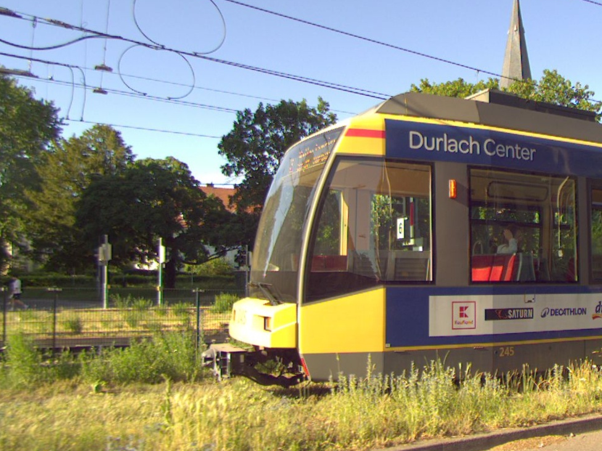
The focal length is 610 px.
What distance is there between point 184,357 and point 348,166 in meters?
3.45

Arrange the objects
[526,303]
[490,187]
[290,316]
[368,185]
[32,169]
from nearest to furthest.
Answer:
[290,316]
[526,303]
[368,185]
[490,187]
[32,169]

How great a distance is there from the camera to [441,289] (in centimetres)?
623

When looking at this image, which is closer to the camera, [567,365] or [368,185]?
[567,365]

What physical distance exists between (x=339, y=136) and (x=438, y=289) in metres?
1.81

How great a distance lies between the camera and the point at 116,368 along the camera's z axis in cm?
790

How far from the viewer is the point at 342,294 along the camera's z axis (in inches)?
235

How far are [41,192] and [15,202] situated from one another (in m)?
6.89

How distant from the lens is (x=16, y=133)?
63980 mm

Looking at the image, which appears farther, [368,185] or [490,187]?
[490,187]

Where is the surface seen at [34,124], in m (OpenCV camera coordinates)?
(-26.79, -9.80, 69.03)

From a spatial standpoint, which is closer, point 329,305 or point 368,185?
point 329,305

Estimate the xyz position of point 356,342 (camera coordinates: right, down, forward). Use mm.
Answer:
(560, 1112, 5967)

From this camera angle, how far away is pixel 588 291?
6.96 m

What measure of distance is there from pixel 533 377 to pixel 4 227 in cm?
6658

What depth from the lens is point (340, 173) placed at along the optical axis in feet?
27.4

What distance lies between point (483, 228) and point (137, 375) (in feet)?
15.3

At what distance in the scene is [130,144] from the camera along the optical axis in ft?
210

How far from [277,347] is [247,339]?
0.30 metres

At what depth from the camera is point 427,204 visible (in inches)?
242

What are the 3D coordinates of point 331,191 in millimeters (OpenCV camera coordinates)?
(447, -449, 8536)

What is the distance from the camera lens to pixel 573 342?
22.3 ft

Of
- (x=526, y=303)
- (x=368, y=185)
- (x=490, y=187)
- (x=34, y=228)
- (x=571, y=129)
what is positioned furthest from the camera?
(x=34, y=228)
